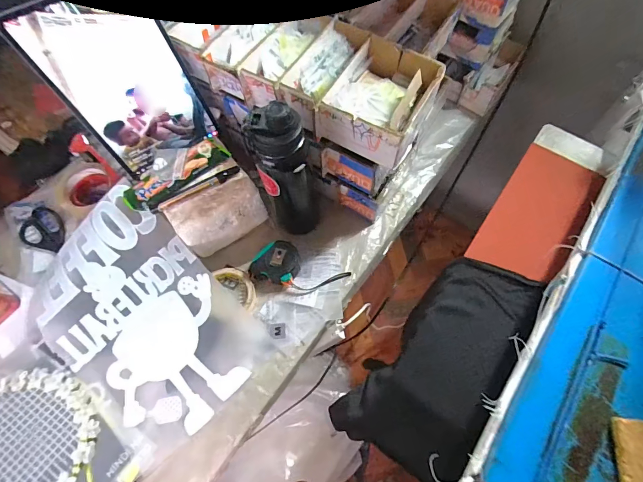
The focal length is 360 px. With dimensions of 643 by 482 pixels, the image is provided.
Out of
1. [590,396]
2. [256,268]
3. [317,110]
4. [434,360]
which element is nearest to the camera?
[590,396]

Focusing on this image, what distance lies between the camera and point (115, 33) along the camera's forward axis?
0.504 metres

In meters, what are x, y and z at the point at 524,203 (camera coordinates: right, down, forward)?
(0.312, -0.058, 0.524)

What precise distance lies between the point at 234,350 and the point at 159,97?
40.4 centimetres

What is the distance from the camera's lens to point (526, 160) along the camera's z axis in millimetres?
551

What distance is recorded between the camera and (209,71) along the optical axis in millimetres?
569

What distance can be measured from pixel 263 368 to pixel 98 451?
9.44 inches

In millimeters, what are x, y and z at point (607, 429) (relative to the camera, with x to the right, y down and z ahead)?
(258, 170, 300)

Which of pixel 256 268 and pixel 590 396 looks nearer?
pixel 590 396

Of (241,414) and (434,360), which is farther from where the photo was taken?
(241,414)

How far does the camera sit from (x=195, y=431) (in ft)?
1.809

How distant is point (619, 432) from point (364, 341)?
1.027m

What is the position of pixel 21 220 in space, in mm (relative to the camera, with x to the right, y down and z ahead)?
(-533, -37, 715)

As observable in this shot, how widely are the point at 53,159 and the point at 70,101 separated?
32.3cm

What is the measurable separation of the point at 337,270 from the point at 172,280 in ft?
0.870

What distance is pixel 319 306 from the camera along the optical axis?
0.615 metres

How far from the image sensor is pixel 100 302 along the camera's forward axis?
603 mm

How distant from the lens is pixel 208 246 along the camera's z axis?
645 mm

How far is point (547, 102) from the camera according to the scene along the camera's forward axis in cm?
78.9

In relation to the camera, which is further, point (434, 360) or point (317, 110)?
point (317, 110)

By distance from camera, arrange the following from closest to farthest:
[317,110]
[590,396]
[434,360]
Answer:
[590,396] < [434,360] < [317,110]

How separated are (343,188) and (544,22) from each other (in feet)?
1.888

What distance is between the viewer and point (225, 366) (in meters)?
0.575
